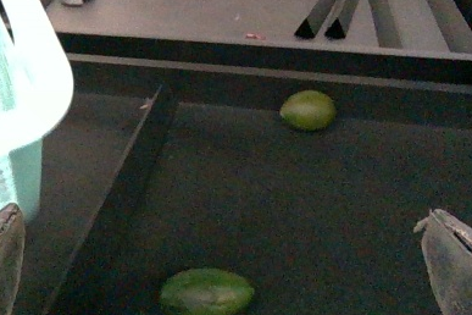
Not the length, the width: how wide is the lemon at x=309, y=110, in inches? 3.5 inches
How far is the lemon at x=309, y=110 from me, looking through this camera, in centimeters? 79.8 centimeters
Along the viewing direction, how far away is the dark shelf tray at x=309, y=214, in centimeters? 66.5 centimeters
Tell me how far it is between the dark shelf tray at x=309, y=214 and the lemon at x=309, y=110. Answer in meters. 0.199 meters
